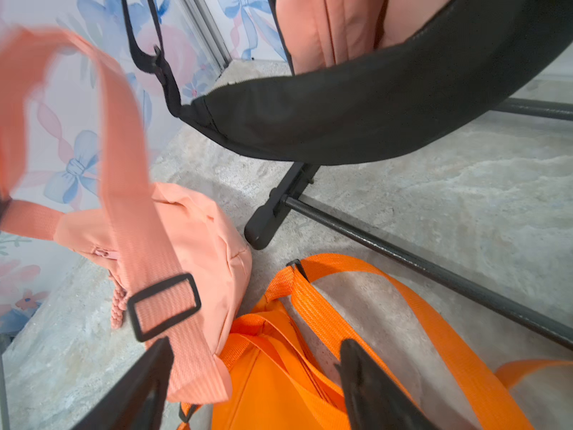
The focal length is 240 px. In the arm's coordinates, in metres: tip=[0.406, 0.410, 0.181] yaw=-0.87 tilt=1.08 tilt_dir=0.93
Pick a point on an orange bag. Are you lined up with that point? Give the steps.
Orange bag: pixel (276, 395)
Where the gripper would land if lowered vertically: (320, 367)
Gap right in the image ≈ -0.045 m
Gap up in the image ≈ -0.019 m
Image right, in the arm's axes = (cos(yaw), sin(yaw)) = (cos(-0.87), sin(-0.87)) = (0.645, -0.764)
Image up, in the arm's axes = (-sin(yaw), cos(yaw)) = (0.764, 0.645)
Move = gap right × image right + gap up × image up = -0.045 × (0.645, -0.764) + (-0.019) × (0.764, 0.645) = (-0.044, 0.022) m
Goal = tip + move = (0.406, 0.410) + (-0.044, 0.022) = (0.362, 0.432) m
Distance to move = √((-0.044)² + 0.022²) = 0.049 m
Lined up (within 0.02 m)? 0.049 ≥ 0.02, so no
